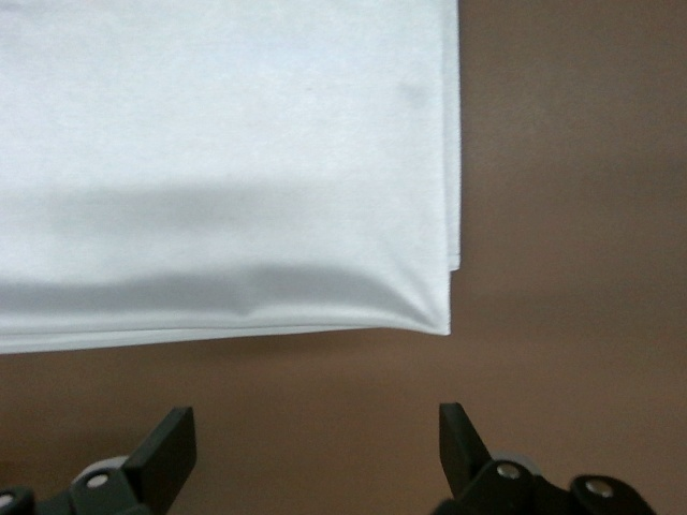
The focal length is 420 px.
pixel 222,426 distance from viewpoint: 11.8 inches
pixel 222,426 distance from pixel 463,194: 9.2 inches
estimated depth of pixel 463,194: 10.6 inches
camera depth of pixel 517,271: 11.0 inches
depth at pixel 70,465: 12.0 inches
